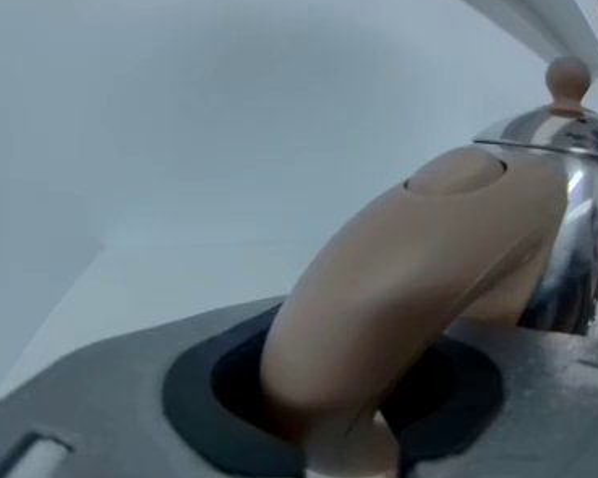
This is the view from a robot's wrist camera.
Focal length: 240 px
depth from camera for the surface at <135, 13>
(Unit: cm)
22.2 cm
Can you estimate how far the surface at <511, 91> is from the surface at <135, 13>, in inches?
33.6 in
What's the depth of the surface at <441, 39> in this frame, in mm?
337 mm
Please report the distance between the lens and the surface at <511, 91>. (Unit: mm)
432 mm
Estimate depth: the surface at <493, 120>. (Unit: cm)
44.5 cm
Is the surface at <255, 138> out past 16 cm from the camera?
yes
